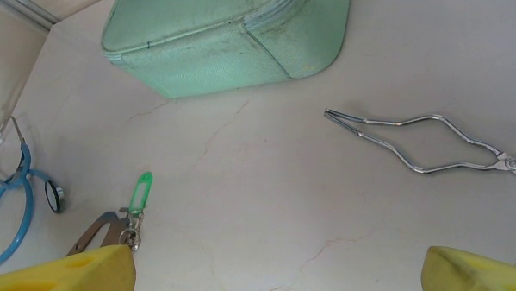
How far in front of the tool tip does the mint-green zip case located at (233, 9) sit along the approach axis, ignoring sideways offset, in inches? roughly 8.7in
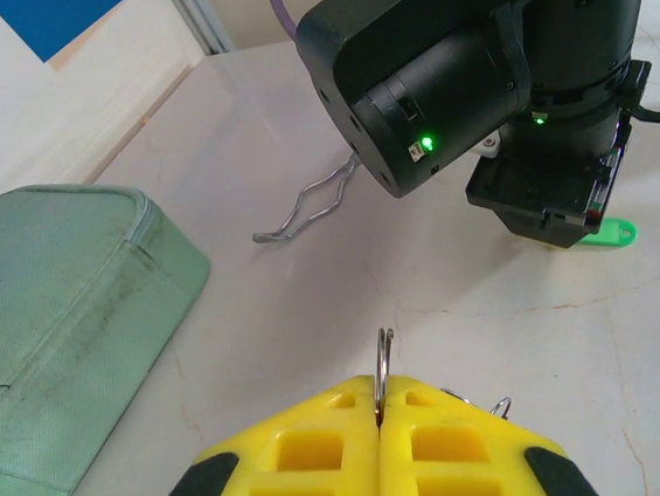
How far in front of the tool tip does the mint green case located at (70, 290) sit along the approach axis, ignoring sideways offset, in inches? roughly 7.7in
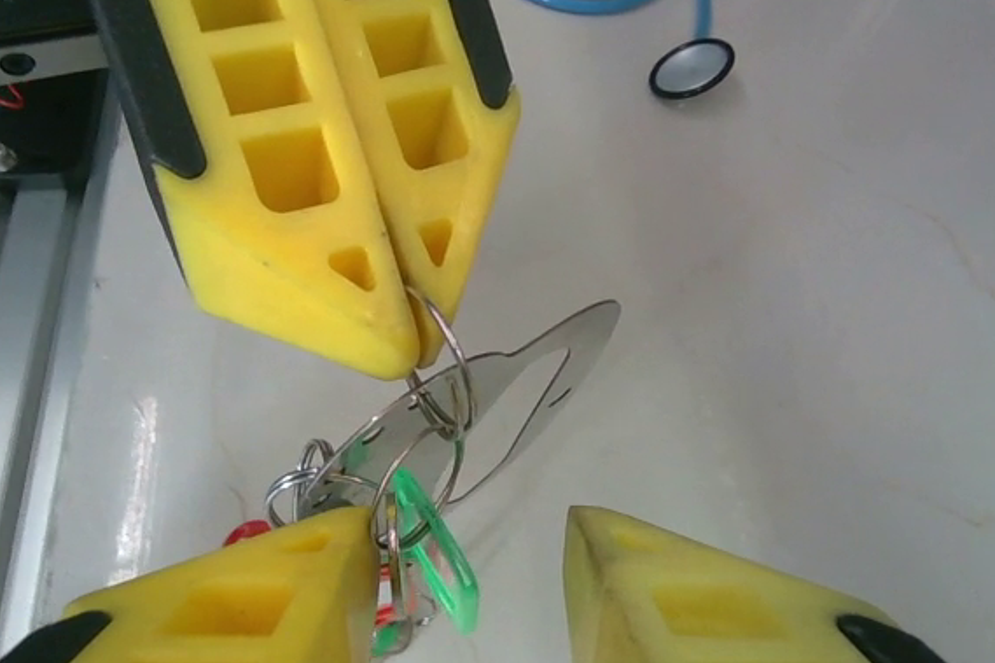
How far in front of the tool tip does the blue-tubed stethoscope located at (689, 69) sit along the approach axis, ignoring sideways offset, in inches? roughly 12.7in
